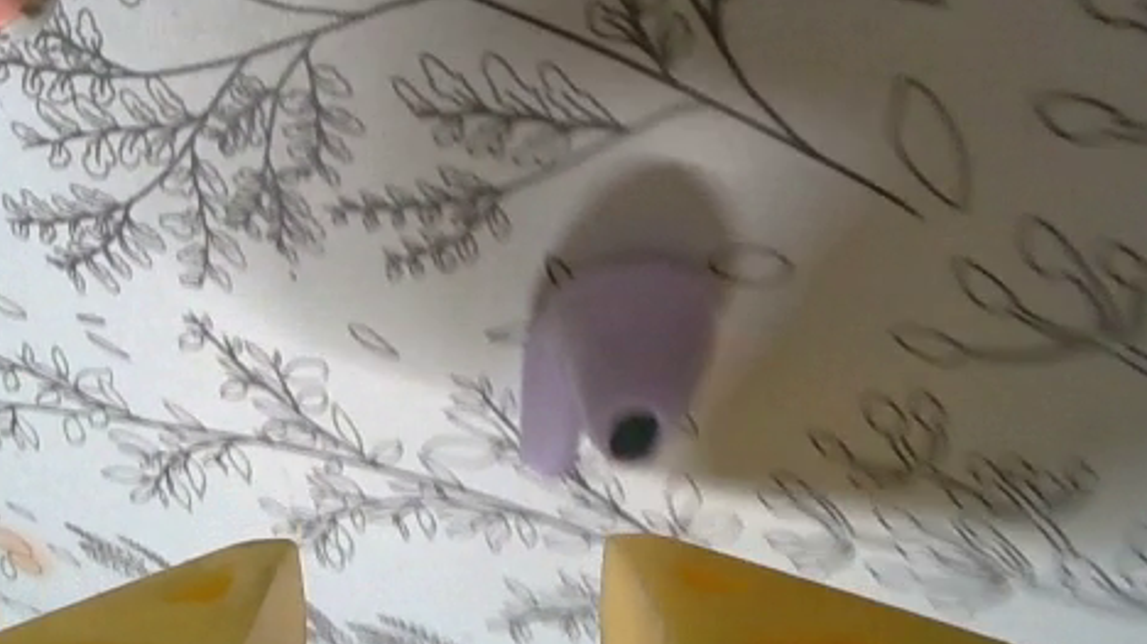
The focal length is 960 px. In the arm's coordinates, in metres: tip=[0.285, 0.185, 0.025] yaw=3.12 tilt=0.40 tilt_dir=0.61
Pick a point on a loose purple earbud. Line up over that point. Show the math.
Loose purple earbud: at (618, 358)
Spot straight below the gripper: (497, 452)
Gap right in the picture: about 0.011 m
Gap up in the picture: about 0.028 m
Picture right, in the arm's axes = (cos(yaw), sin(yaw)) = (cos(3.12), sin(3.12)) = (-1.000, 0.022)
Picture up, in the arm's axes = (-sin(yaw), cos(yaw)) = (-0.022, -1.000)
Move = gap right * picture right + gap up * picture up = 0.011 * (-1.000, 0.022) + 0.028 * (-0.022, -1.000) = (-0.012, -0.028) m
Goal = tip + move = (0.285, 0.185) + (-0.012, -0.028) = (0.273, 0.157) m
Distance to move = sqrt((-0.012)^2 + (-0.028)^2) = 0.030 m
Lined up before the move (within 0.02 m)? 0.030 >= 0.02, so no
